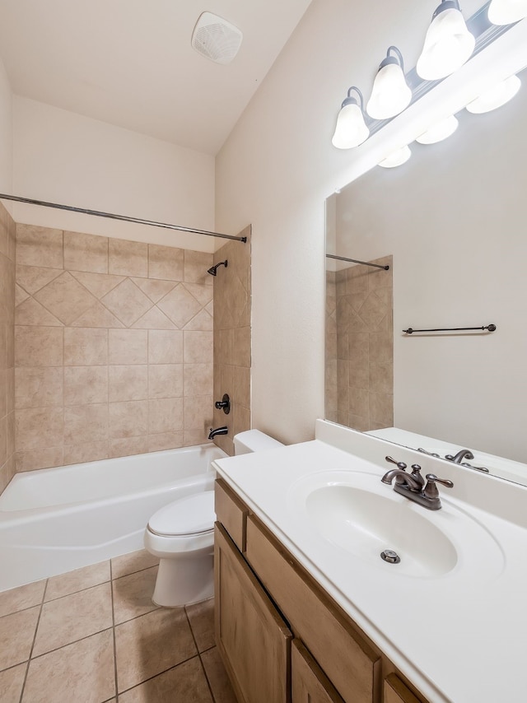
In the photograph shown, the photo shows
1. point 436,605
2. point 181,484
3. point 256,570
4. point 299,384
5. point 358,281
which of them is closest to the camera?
point 436,605

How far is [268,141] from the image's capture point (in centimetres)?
172

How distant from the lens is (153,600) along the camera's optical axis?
1403 mm

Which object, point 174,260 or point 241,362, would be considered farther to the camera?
point 174,260

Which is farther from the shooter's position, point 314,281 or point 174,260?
point 174,260

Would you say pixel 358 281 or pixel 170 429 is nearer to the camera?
pixel 358 281

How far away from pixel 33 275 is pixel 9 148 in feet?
2.50

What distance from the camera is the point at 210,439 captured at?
2.32 m

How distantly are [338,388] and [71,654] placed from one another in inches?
57.7

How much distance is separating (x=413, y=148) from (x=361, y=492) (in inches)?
42.2

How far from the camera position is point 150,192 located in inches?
90.7

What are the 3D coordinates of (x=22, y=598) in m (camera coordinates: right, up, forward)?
(-1.14, -1.16, 1.42)

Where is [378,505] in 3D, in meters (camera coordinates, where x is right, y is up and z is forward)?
(0.32, -0.43, 0.85)

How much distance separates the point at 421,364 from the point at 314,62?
141 cm

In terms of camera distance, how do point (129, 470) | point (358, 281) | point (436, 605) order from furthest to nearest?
point (129, 470)
point (358, 281)
point (436, 605)

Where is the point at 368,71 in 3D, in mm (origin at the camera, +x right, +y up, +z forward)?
(375, 1002, 1073)

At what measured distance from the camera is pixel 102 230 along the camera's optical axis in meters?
2.14

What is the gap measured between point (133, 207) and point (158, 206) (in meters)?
0.19

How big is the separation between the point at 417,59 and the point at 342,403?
44.2 inches

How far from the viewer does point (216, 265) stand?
2.37 metres

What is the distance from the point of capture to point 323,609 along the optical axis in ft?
1.76

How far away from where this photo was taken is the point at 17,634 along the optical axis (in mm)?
1241

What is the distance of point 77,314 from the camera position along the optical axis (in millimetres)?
2062
